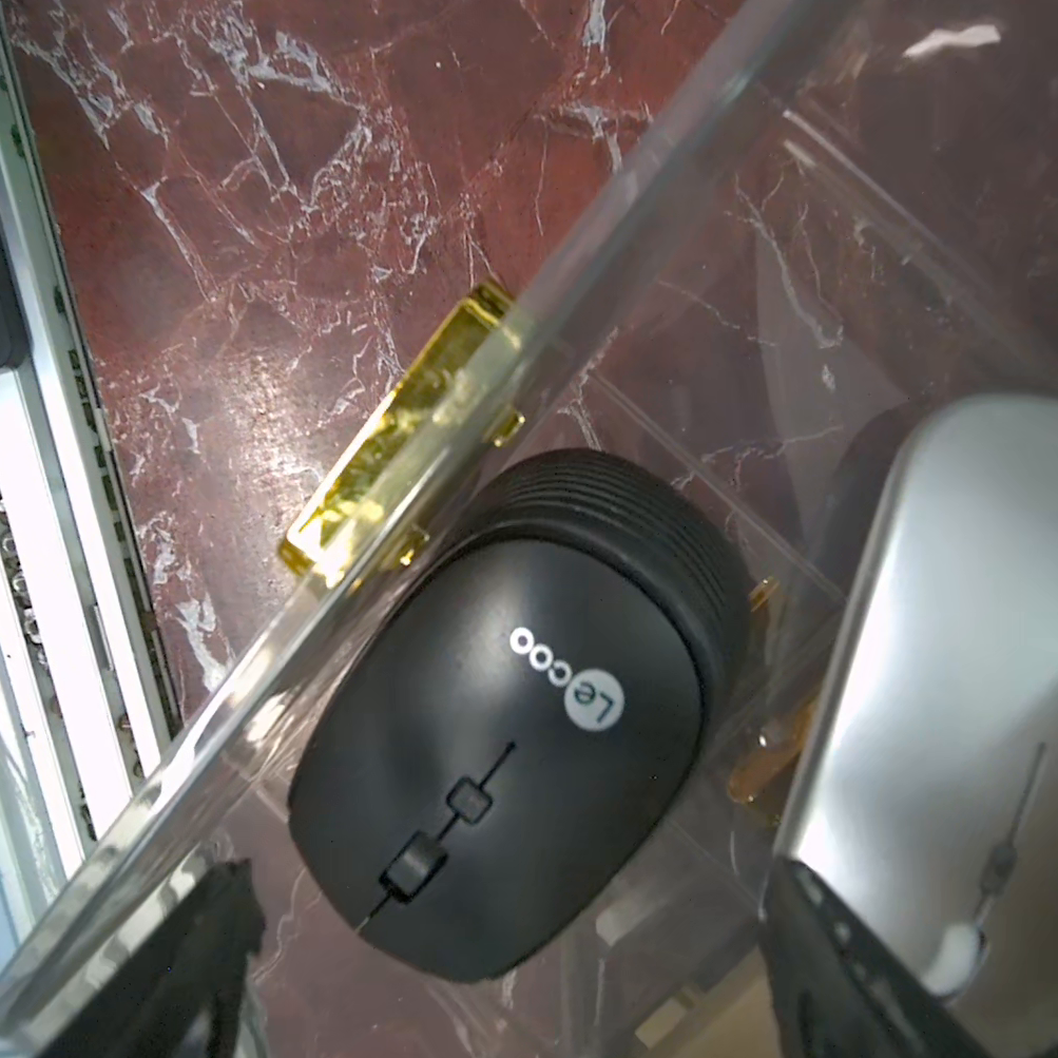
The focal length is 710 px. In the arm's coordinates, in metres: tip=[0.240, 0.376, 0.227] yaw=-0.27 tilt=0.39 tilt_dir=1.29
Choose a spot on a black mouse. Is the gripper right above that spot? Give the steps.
Black mouse: at (496, 763)
Where the gripper would land: (507, 809)
Gap right in the picture ~ -0.002 m
Gap up in the picture ~ 0.008 m
Picture right, in the arm's axes = (cos(yaw), sin(yaw)) = (cos(-0.27), sin(-0.27)) = (0.964, -0.267)
Picture up, in the arm's axes = (-sin(yaw), cos(yaw)) = (0.267, 0.964)
Move = gap right * picture right + gap up * picture up = -0.002 * (0.964, -0.267) + 0.008 * (0.267, 0.964) = (0.000, 0.008) m
New position = tip + move = (0.240, 0.376) + (0.000, 0.008) = (0.240, 0.384) m
Distance to move = sqrt(0.000**2 + 0.008**2) = 0.008 m
Lined up (within 0.02 m)? 0.008 < 0.02, so yes
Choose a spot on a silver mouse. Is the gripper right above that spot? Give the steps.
Silver mouse: at (1002, 772)
Where the gripper would land: (507, 809)
Gap right in the picture ~ 0.078 m
Gap up in the picture ~ 0.009 m
Picture right, in the arm's axes = (cos(yaw), sin(yaw)) = (cos(-0.27), sin(-0.27)) = (0.964, -0.267)
Picture up, in the arm's axes = (-sin(yaw), cos(yaw)) = (0.267, 0.964)
Move = gap right * picture right + gap up * picture up = 0.078 * (0.964, -0.267) + 0.009 * (0.267, 0.964) = (0.078, -0.012) m
New position = tip + move = (0.240, 0.376) + (0.078, -0.012) = (0.318, 0.364) m
Distance to move = sqrt(0.078**2 + (-0.012)**2) = 0.079 m
Lined up (within 0.02 m)? 0.079 >= 0.02, so no
